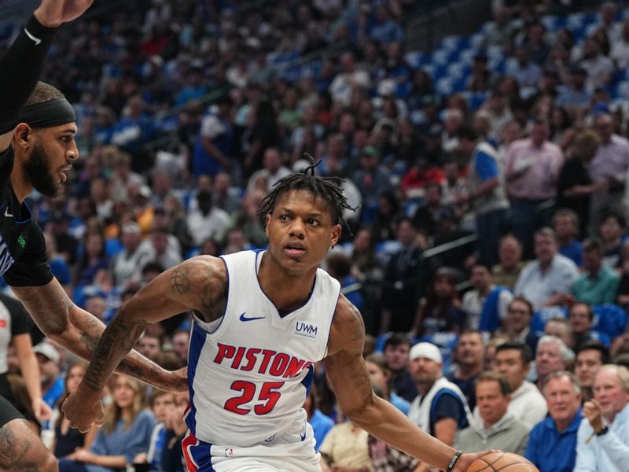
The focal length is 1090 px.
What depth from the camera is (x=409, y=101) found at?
16562 millimetres

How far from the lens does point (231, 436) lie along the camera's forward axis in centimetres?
475

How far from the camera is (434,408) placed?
330 inches

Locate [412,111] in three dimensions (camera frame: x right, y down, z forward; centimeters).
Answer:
(146, -186, 1633)

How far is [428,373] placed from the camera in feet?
28.7

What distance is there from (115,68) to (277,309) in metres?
18.7

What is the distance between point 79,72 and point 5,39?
321 cm

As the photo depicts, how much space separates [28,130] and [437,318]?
7.73 meters

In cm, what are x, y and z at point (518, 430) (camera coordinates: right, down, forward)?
(152, 145, 814)

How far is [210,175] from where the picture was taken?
56.2 feet

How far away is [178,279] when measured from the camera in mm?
4555

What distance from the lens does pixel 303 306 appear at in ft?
15.6

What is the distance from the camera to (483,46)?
17516mm

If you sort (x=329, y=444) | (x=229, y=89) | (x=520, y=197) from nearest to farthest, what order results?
(x=329, y=444) < (x=520, y=197) < (x=229, y=89)

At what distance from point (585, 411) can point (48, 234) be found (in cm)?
1040

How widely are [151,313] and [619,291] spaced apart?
7089 millimetres

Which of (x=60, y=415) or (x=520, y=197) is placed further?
(x=520, y=197)

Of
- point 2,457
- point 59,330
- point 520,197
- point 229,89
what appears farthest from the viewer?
point 229,89

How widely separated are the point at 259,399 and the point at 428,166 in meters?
9.70

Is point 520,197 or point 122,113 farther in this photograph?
point 122,113

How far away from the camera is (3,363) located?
320 inches

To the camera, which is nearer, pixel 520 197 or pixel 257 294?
pixel 257 294

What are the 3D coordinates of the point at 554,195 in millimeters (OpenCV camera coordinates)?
(2771, -467, 12617)
